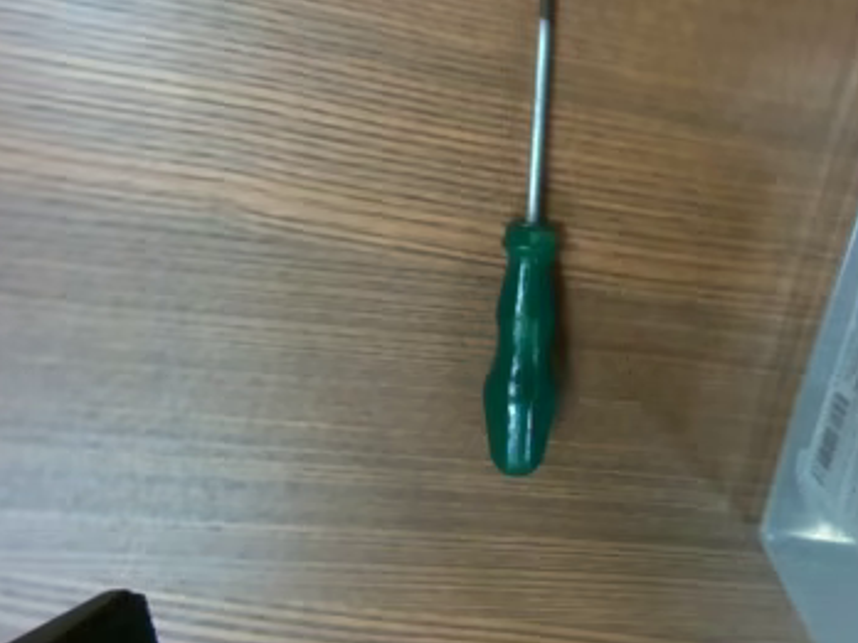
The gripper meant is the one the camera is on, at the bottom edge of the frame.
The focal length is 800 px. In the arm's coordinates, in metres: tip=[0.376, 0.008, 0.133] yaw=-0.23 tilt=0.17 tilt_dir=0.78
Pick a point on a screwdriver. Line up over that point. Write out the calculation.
Screwdriver: at (521, 383)
Going straight down, the gripper lands at: (496, 321)
Error right in the image: about 0.007 m
Error up in the image: about -0.017 m
Image right, in the arm's axes = (cos(yaw), sin(yaw)) = (cos(-0.23), sin(-0.23)) = (0.974, -0.228)
Image up, in the arm's axes = (-sin(yaw), cos(yaw)) = (0.228, 0.974)
Move = error right * image right + error up * image up = 0.007 * (0.974, -0.228) + (-0.017) * (0.228, 0.974) = (0.003, -0.018) m
New position = tip + move = (0.376, 0.008) + (0.003, -0.018) = (0.379, -0.010) m
Distance to move = sqrt(0.003^2 + (-0.018)^2) = 0.018 m
Lined up already (within 0.02 m)? 0.018 < 0.02, so yes
